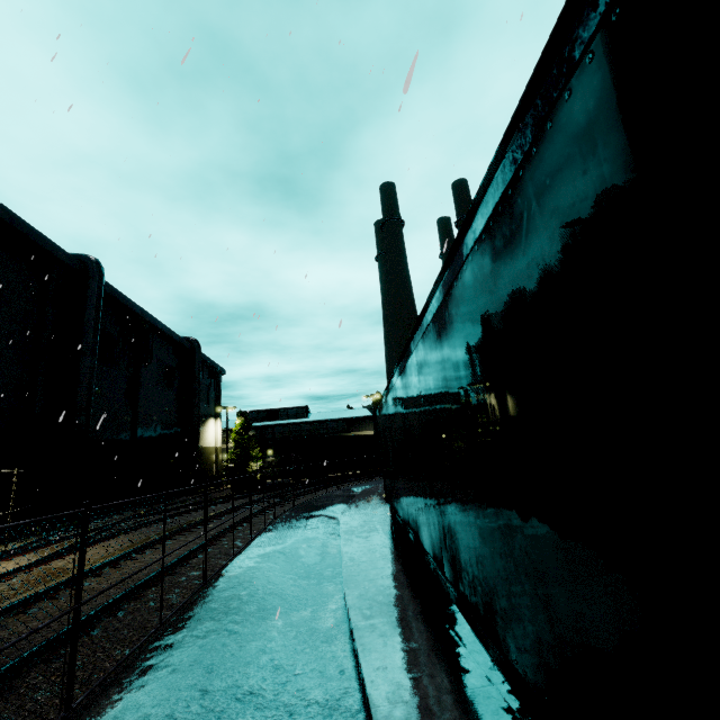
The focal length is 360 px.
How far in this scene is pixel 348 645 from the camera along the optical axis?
5523mm

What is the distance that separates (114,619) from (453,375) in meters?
7.23

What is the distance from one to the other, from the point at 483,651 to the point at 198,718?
3221 mm

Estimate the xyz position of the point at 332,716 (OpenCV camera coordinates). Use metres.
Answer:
(-0.31, 4.01, 4.05)

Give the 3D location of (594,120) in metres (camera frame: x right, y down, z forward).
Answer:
(0.74, -0.76, 1.14)

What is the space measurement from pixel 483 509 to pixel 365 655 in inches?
128

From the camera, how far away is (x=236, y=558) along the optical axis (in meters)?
10.0

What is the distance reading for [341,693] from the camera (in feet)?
14.5

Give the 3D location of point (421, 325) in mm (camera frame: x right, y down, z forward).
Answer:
(656, -367, 3854)

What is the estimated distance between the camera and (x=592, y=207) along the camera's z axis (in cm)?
118

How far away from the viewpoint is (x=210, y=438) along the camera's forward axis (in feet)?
152

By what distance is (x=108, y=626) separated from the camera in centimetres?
584

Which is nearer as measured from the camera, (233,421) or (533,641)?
(533,641)

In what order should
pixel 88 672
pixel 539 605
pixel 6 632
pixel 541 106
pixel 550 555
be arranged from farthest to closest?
pixel 6 632
pixel 88 672
pixel 539 605
pixel 550 555
pixel 541 106

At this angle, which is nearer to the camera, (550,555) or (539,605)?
(550,555)

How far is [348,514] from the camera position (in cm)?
1453

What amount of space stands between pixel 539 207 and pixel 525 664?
2.38 m

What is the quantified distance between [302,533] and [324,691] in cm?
834

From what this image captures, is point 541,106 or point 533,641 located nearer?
point 541,106

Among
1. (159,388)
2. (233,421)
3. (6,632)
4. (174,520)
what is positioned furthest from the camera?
(233,421)

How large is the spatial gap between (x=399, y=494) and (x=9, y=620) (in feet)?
24.5

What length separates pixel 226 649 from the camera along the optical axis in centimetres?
521

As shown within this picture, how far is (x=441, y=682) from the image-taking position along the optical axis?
3711 millimetres
